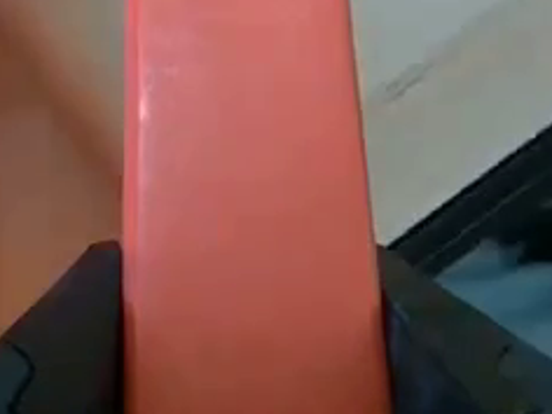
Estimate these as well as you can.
Distance of the point at [305, 64] relative to the point at [464, 83]? In millimetres, please.
Answer:
Roughly 198 mm.
For this image, is the camera closer to the point at [422, 221] or not, when compared with the point at [520, 354]? Reply YES or NO.
Answer:
NO.
Depth estimate for the point at [66, 293], please. In millimetres, please.
Answer:
Roughly 85 mm.
what is distance of the point at [438, 401] to the camera
In millimetres, please.
Answer:
Roughly 76 mm.
How far does the point at [302, 363] lie from the point of view of this shot? In millimetres, please.
Answer:
Roughly 85 mm.
For this image, determine the depth of the point at [305, 64]. In millimetres, please.
Answer:
Roughly 94 mm.
From the camera, how far is the point at [464, 83]? In millimetres, please.
Answer:
Roughly 280 mm.
